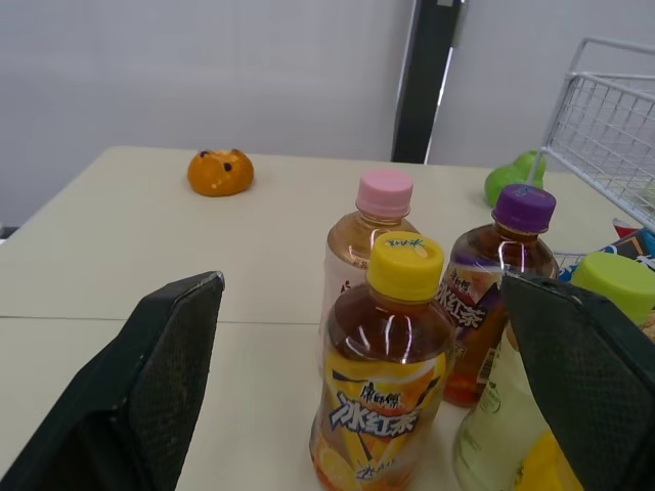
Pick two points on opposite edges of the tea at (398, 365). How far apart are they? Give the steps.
Physical size ≈ 5.4 cm
Endpoints: (323, 355), (449, 372)
Apparent size = √((449 − 323)² + (372 − 355)²) = 127 px
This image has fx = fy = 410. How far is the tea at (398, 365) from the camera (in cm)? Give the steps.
Distance from the camera = focal length × physical size ÷ apparent size = 410 × 5.4 ÷ 127 = 17.4 cm
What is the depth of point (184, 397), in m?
0.07
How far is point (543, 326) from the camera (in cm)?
8.2
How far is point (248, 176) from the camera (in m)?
0.53
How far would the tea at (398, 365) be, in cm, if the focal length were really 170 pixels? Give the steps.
Distance from the camera = focal length × physical size ÷ apparent size = 170 × 5.4 ÷ 127 = 7.2 cm
